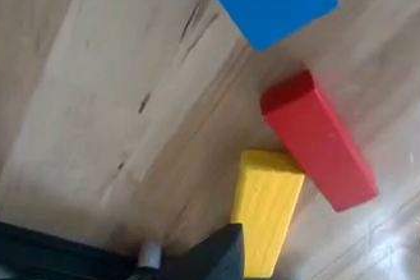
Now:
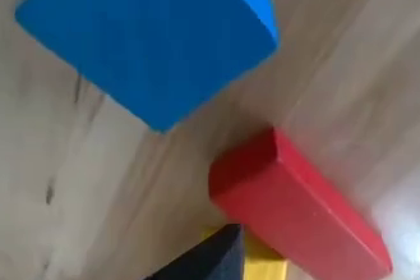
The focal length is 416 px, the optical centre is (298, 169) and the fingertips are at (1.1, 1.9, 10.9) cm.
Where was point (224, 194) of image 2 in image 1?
[272, 113]
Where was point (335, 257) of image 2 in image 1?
[339, 177]
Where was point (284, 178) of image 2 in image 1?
[316, 105]
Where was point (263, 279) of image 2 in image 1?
[285, 188]
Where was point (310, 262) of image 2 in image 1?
[321, 179]
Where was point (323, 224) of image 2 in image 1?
[335, 147]
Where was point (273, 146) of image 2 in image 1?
[311, 81]
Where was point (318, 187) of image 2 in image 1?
[336, 117]
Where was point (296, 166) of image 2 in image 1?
[324, 98]
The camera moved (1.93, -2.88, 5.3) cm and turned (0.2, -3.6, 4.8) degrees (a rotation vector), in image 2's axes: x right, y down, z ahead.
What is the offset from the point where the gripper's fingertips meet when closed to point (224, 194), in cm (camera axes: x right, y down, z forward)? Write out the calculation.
Match in image 1: (272, 113)
Lens distortion: small
With the camera's turn undone = (272, 113) rotated by (-0.2, 3.6, -4.8) degrees = (294, 116)
Shift in y = 116 - 194 = -78 px
Pixels from centre = 116 - 169 = -53 px
Depth = (focal length * move down - pixels from centre * move ahead) / shift = (416 * (-2.88) - (-53) * 5.3) / (-78) = (-1198.08 - (-280.9)) / (-78) = -917.18 / (-78) = 11.8 cm
Right of the camera = (x - centre x) * depth / focal length = (224 - 298) * 11.8 / 416 = -2.1 cm
Down from the camera = (y - centre y) * depth / focal length = (194 - 169) * 11.8 / 416 = 0.7 cm
From the fingertips = (right, down, depth) - fingertips = (-2.1, 0.7, 11.8) - (1.1, 1.9, 10.9) = (-3.2, -1.2, 0.9) cm
Is that point where the fingertips would close? maybe
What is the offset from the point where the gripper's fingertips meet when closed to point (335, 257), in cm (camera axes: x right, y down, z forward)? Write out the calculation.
Match in image 1: (339, 177)
Lens distortion: small
With the camera's turn undone = (339, 177) rotated by (-0.2, 3.6, -4.8) degrees = (366, 174)
Shift in y = 174 - 257 = -83 px
Pixels from centre = 174 - 169 = 5 px
Depth = (focal length * move down - pixels from centre * move ahead) / shift = (416 * (-2.88) - 5 * 5.3) / (-83) = (-1198.08 - 26.5) / (-83) = -1224.58 / (-83) = 14.8 cm
Right of the camera = (x - centre x) * depth / focal length = (335 - 298) * 14.8 / 416 = 1.3 cm
Down from the camera = (y - centre y) * depth / focal length = (257 - 169) * 14.8 / 416 = 3.1 cm
From the fingertips = (right, down, depth) - fingertips = (1.3, 3.1, 14.8) - (1.1, 1.9, 10.9) = (0.2, 1.2, 3.9) cm
Is that point where the fingertips would close? no
